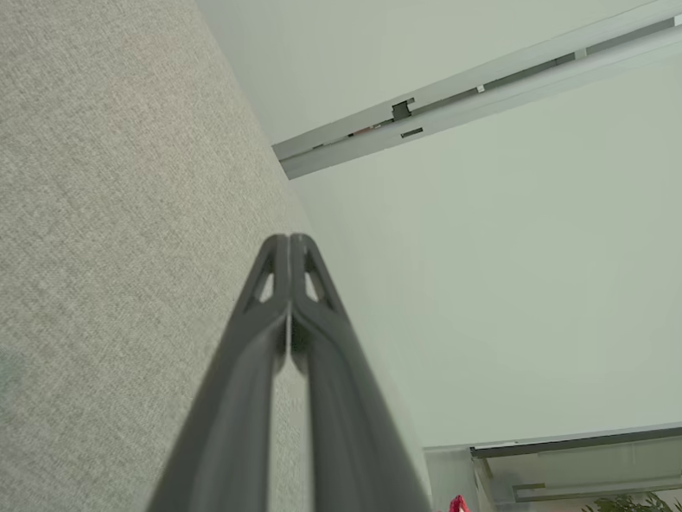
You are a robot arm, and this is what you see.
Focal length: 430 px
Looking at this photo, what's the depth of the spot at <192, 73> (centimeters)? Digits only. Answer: 28.1
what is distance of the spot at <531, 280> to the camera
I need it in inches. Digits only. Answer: 32.7
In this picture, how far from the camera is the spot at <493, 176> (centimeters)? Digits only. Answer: 72.9
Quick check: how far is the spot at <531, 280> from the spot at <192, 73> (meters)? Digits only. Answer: 0.731
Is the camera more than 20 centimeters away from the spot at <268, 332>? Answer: no
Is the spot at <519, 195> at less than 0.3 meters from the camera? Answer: no
